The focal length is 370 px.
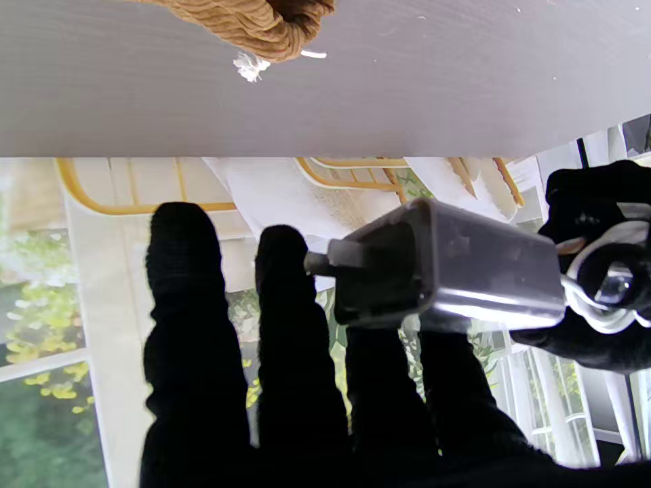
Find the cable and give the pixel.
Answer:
(595, 291)

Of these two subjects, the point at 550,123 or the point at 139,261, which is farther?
the point at 550,123

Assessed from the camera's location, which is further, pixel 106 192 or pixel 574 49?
pixel 106 192

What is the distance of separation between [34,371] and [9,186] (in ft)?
0.61

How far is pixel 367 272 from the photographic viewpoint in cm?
10.7

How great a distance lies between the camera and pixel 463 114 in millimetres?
488

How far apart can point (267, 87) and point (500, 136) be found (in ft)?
1.60

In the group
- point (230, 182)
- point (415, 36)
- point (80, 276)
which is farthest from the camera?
point (230, 182)

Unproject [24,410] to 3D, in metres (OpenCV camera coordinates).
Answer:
(-0.279, 0.155, 0.380)

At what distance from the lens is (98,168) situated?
448 millimetres

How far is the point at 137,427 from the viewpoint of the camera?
42.3 cm

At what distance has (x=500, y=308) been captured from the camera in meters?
0.10

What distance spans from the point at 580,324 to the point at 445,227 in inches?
4.41

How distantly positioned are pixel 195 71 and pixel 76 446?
37.3 centimetres

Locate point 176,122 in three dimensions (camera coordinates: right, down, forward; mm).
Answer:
(-143, -119, 378)

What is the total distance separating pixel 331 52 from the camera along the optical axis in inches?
11.62

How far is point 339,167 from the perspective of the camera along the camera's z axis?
2.038 ft

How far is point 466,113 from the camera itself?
49.0 centimetres
